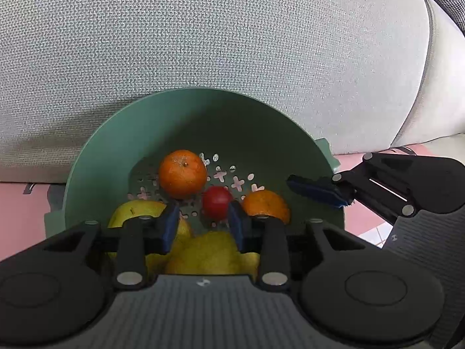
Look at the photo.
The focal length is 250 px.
Query: Making a collage where they overlap and the real depth order is kept, which of the small red fruit at pixel (216, 200) or the yellow lemon goes behind?
Result: the small red fruit
Query: Scanning the photo from top to bottom, which of the orange at pixel (182, 174) or the yellow lemon would you reach first?
Result: the orange
Query: In the OpenGL convention, where the camera looks down the negative z axis, which object has the more negative z value, the orange at pixel (182, 174) or the yellow lemon?
Result: the orange
